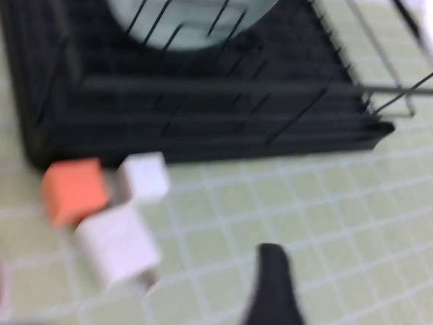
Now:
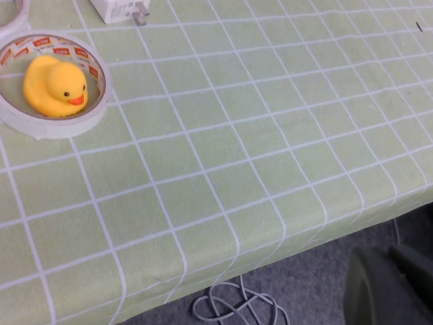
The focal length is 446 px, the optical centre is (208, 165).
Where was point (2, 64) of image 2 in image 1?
out of view
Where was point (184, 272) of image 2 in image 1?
out of view
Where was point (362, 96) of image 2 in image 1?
out of view
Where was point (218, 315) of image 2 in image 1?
out of view
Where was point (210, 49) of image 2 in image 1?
[225, 308]
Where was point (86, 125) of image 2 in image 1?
out of view
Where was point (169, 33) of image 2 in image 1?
[179, 290]
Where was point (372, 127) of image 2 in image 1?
out of view
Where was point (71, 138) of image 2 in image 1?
out of view
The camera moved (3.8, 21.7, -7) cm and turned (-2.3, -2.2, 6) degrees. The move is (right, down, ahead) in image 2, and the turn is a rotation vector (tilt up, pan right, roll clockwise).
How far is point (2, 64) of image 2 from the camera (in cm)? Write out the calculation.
Match in image 1: out of view, so can't triangulate
Depth ≈ 34.8 cm
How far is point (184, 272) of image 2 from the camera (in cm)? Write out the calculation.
Match in image 1: out of view, so can't triangulate
Depth ≈ 33.3 cm
